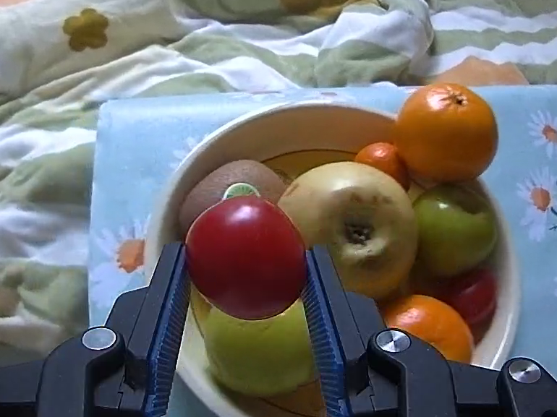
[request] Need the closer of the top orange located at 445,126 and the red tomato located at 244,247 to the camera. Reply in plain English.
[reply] The top orange located at 445,126 and the red tomato located at 244,247 differ in depth, and the closer of them is the red tomato.
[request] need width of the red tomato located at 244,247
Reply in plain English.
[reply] The breadth of the red tomato located at 244,247 is about 2.9 cm.
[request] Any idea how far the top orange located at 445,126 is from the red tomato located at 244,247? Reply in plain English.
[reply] The segment joining the top orange located at 445,126 and the red tomato located at 244,247 has a length of 14.5 cm.
